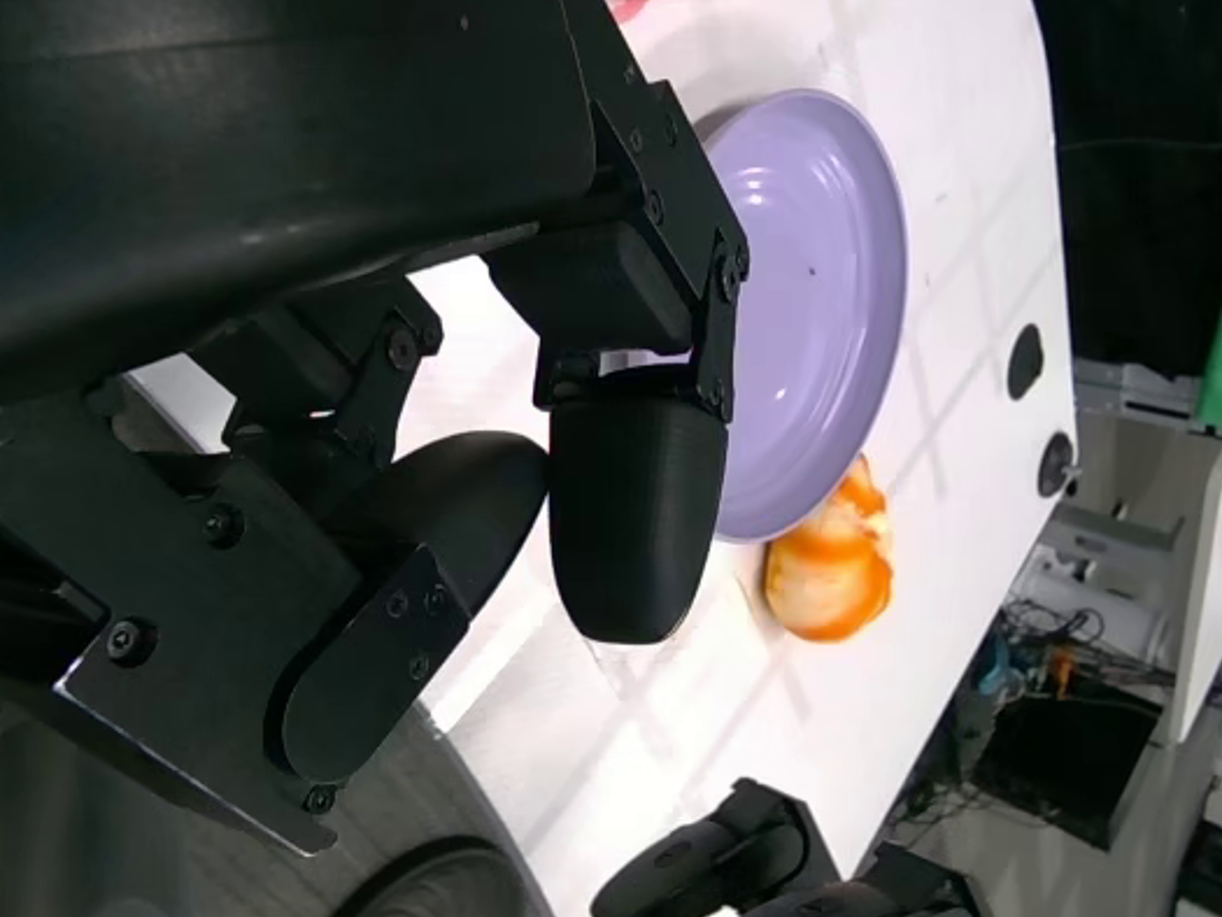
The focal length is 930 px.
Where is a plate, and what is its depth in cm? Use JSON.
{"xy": [801, 166], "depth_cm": 40.9}
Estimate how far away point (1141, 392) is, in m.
1.062
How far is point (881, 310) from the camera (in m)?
0.467
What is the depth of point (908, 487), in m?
0.595
